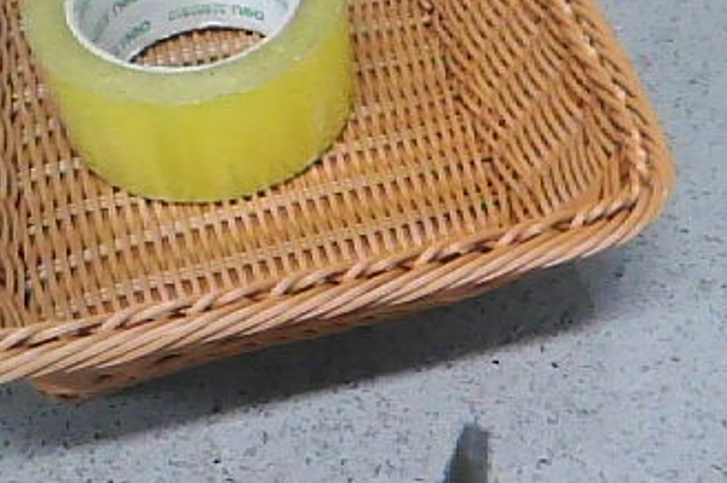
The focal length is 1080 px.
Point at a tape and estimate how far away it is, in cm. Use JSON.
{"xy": [216, 131], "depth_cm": 36.3}
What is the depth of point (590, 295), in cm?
38.6
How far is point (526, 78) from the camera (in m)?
0.393
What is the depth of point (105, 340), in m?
0.294
